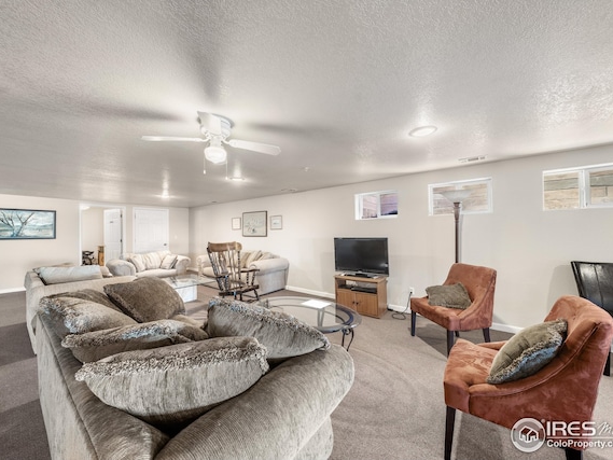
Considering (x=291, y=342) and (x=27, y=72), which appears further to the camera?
(x=27, y=72)

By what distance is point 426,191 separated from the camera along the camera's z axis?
13.2 feet

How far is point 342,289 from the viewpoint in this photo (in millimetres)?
4244

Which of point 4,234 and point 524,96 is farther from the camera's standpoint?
point 4,234

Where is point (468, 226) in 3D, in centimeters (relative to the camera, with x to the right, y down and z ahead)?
(222, -4, 365)

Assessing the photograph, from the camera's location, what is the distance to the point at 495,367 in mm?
1466

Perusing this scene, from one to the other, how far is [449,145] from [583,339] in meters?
2.07

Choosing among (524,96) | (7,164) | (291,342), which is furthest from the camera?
(7,164)

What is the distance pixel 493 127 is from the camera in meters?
2.29

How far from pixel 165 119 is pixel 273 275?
13.0ft

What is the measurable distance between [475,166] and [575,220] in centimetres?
120

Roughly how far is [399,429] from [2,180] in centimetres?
621

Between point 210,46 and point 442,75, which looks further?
point 442,75

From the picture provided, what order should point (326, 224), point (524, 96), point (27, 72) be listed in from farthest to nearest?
point (326, 224) → point (524, 96) → point (27, 72)

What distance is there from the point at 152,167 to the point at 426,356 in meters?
3.95

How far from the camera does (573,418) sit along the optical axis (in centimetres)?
126

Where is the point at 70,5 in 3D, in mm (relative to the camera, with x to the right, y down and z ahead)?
(-917, -869, 974)

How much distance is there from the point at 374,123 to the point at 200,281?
3.83 meters

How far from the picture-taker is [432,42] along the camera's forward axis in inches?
48.9

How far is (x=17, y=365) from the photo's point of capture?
244 cm

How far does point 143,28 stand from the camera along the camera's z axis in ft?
3.60

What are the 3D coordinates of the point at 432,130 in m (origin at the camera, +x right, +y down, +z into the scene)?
(1.10, -0.87, 2.31)

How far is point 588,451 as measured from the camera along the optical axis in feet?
5.27
